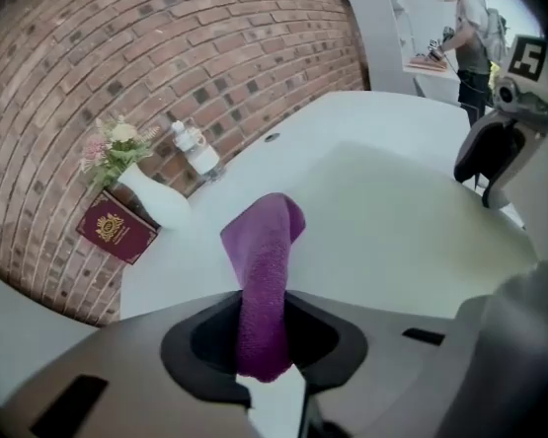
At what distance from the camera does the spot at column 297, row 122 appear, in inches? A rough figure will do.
~19 in
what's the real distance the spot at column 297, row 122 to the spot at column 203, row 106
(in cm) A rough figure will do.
~33 cm
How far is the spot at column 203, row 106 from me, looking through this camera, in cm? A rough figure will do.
~37 cm
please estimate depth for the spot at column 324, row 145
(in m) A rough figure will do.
~0.35 m
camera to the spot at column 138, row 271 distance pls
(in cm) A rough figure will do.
~34 cm
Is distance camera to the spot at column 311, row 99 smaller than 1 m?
Yes
